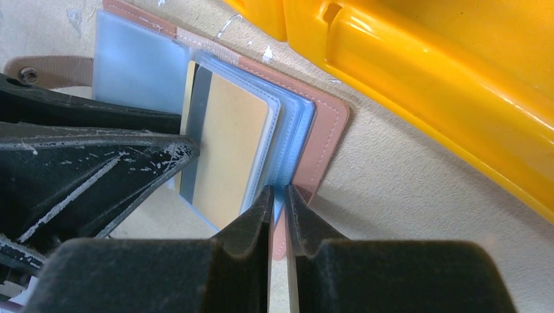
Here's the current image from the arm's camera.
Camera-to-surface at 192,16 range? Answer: 14.6 centimeters.
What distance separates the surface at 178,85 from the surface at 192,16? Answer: 3.6 centimeters.
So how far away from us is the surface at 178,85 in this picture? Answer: 15.7 centimeters.
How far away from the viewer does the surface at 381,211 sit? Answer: 13.5 centimeters.
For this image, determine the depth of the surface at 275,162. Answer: 14.2 centimeters.
